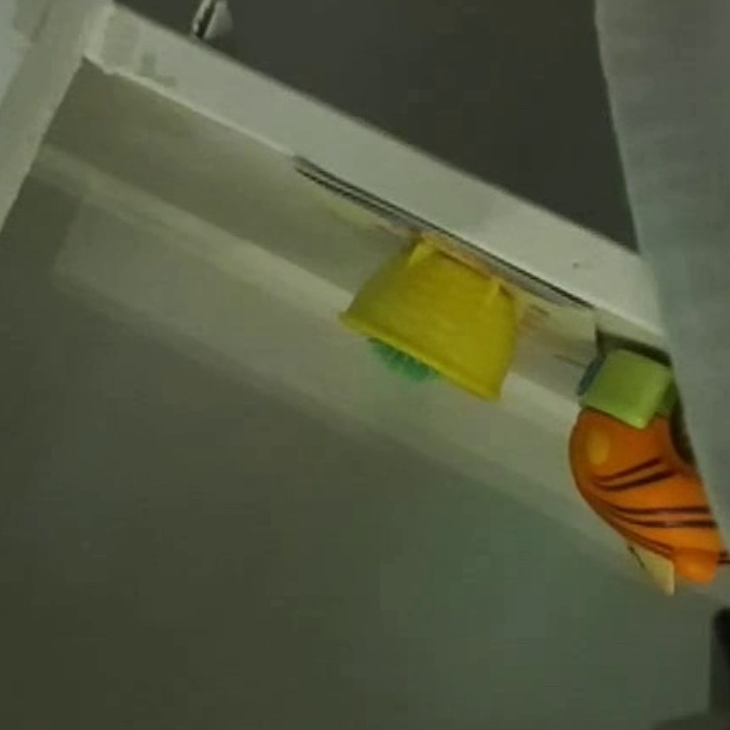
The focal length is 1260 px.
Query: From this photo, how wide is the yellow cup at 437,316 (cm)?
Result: 3.4 centimeters.
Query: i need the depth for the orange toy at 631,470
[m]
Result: 0.391 meters.
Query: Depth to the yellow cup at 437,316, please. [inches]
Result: 15.4 inches.
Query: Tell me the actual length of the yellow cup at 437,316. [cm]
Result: 5.0 centimeters.
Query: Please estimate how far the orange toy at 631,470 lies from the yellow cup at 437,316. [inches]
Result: 3.0 inches.
